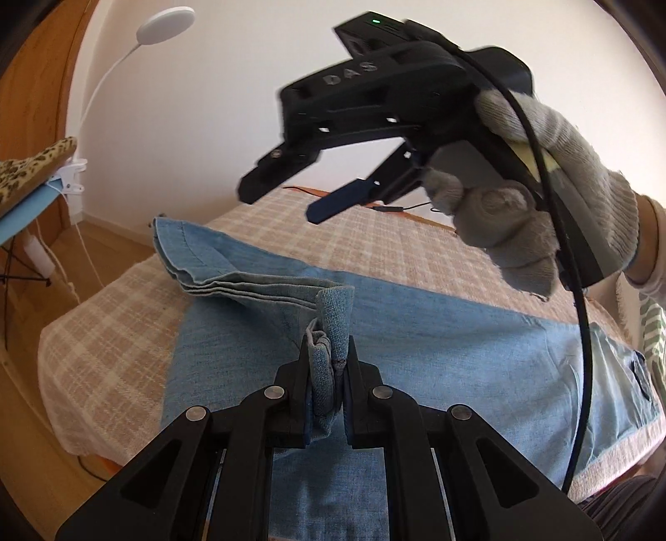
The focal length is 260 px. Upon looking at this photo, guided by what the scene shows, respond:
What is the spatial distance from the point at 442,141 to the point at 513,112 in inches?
1.69

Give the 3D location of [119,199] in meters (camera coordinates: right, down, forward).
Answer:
(-0.916, -0.328, 0.794)

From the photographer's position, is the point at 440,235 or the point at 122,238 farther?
the point at 122,238

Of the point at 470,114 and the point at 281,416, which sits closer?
the point at 281,416

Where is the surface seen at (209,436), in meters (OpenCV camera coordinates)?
(-0.036, 0.047, 0.058)

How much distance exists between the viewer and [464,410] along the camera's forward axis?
0.209 feet

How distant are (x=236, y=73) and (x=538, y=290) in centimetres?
79.0

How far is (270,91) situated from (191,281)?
1.959 ft

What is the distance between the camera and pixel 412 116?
0.104 meters

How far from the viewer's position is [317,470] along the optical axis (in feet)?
0.344

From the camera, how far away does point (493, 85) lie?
7.6 centimetres

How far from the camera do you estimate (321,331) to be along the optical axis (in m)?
0.100

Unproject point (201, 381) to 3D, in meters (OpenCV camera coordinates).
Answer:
(-0.080, 0.066, 0.135)

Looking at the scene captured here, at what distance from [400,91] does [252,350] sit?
0.168 metres

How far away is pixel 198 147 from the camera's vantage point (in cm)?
64.0

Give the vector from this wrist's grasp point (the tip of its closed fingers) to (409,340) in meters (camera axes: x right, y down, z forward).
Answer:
(0.067, 0.020, 0.075)

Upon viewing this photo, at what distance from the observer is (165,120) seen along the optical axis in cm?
60.2

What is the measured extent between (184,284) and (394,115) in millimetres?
187

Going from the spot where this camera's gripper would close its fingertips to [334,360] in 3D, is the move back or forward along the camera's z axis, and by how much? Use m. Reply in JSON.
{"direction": "back", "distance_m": 0.035}

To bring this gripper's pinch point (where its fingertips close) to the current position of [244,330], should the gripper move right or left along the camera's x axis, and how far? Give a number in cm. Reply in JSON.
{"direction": "left", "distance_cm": 6.0}

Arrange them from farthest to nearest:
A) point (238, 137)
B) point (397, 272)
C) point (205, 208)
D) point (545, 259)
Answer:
point (205, 208) → point (238, 137) → point (397, 272) → point (545, 259)

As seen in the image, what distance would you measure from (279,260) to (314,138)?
0.172 m

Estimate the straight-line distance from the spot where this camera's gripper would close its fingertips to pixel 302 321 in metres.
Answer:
0.029

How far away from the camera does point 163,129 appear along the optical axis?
619 millimetres

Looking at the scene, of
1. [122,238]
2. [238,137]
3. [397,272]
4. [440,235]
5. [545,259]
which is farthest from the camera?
[122,238]

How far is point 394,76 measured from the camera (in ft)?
0.254

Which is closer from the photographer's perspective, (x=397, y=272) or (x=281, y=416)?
(x=281, y=416)
